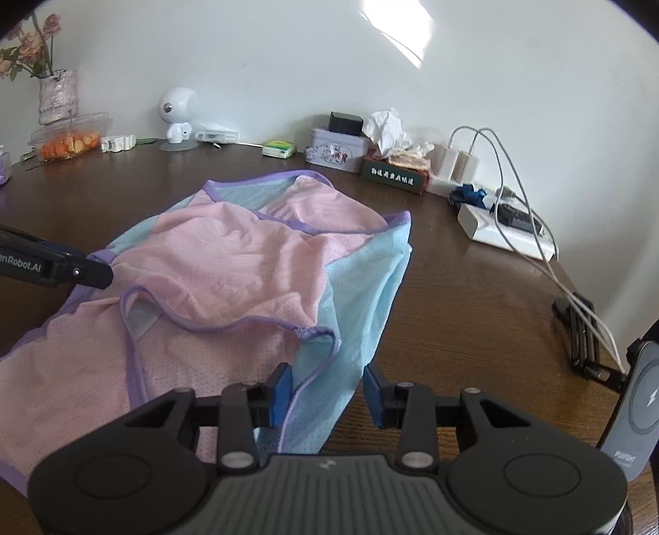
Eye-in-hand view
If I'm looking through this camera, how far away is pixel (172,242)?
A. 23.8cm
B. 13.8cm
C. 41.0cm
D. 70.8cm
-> A.
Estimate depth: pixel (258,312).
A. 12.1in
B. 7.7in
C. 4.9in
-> B.
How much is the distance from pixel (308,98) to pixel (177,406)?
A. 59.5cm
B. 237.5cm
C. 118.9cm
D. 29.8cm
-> A.
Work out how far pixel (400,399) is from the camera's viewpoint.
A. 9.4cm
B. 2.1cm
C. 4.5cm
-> A.
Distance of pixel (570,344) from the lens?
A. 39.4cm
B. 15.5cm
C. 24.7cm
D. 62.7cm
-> C.
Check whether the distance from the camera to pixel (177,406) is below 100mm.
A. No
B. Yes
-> B.
